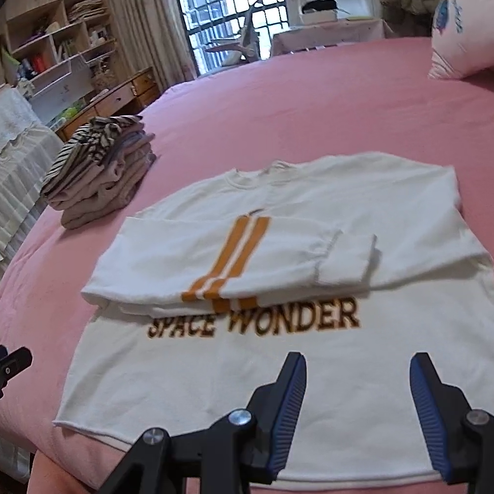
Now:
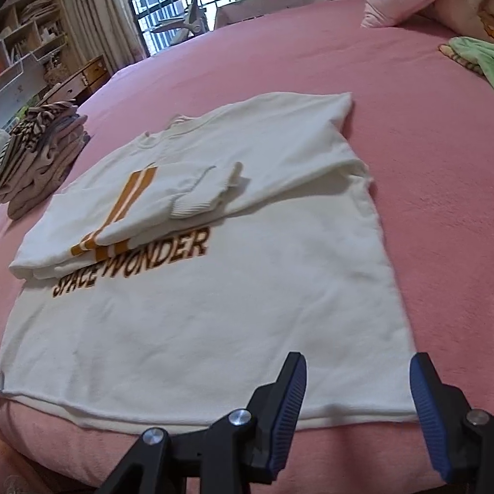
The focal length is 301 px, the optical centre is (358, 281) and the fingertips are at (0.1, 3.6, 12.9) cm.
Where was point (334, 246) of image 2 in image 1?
[478, 330]
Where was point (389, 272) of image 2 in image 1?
out of view
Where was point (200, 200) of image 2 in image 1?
[349, 273]
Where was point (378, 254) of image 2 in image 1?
out of view
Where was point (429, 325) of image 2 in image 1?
out of view
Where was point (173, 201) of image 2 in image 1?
[317, 268]
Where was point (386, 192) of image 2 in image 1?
out of view
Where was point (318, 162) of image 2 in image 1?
[455, 250]
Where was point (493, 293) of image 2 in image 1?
out of view
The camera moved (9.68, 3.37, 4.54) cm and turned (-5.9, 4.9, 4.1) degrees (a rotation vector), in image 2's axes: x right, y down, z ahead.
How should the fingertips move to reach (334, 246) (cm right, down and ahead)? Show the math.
Same point in image 1: (478, 330)
Lens distortion: too large to triangulate
Depth by eye ≈ 20.1 cm
Right of the camera = (x − centre x) × depth / focal length = (334 − 358) × 20.1 / 301 = -1.6 cm
Down from the camera = (y − centre y) × depth / focal length = (246 − 281) × 20.1 / 301 = -2.3 cm
Offset = (right, down, depth) − fingertips = (-1.6, -2.3, 20.1) − (0.1, 3.6, 12.9) = (-1.7, -5.9, 7.2) cm
Between the fingers? no
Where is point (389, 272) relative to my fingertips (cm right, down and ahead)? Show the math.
Same point in image 1: out of view, so can't triangulate
Depth by eye ≈ 18.2 cm
Right of the camera = (x − centre x) × depth / focal length = (389 − 358) × 18.2 / 301 = 1.9 cm
Down from the camera = (y − centre y) × depth / focal length = (272 − 281) × 18.2 / 301 = -0.5 cm
Offset = (right, down, depth) − fingertips = (1.9, -0.5, 18.2) − (0.1, 3.6, 12.9) = (1.8, -4.1, 5.3) cm
Between the fingers? no
